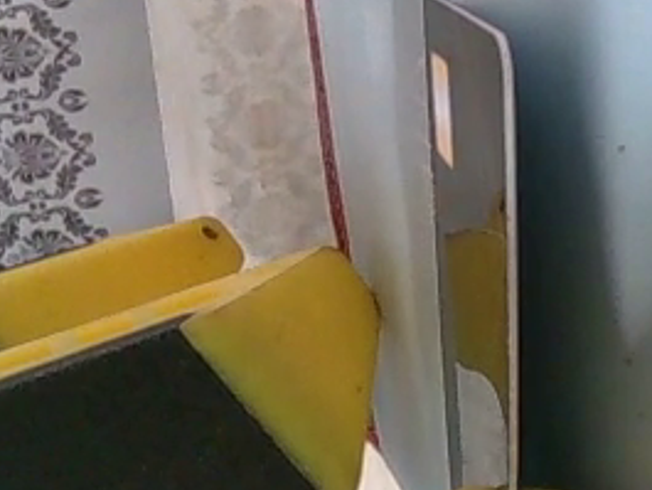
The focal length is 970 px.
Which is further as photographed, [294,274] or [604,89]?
[294,274]

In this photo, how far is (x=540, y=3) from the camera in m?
0.088

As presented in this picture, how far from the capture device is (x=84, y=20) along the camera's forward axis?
57.8 cm

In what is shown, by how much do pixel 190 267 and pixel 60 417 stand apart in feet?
0.417

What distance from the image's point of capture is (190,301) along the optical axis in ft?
0.470

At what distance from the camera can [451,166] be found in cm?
11.2

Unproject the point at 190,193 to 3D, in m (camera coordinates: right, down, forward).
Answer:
(-0.060, -0.025, 0.465)

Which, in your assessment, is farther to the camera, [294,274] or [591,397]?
[294,274]

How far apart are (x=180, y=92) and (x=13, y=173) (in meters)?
0.204

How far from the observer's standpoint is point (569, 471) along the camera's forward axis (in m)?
0.103

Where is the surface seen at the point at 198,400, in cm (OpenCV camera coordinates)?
(-1.6, 1.9, 13.0)

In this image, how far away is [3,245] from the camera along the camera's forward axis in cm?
60.8

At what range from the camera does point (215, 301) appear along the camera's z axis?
5.40 inches

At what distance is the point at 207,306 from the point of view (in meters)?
0.135

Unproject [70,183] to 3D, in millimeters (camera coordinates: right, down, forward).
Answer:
(-147, -38, 606)

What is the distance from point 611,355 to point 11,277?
0.180m

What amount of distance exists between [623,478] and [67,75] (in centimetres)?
53.8

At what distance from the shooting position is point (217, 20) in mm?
310
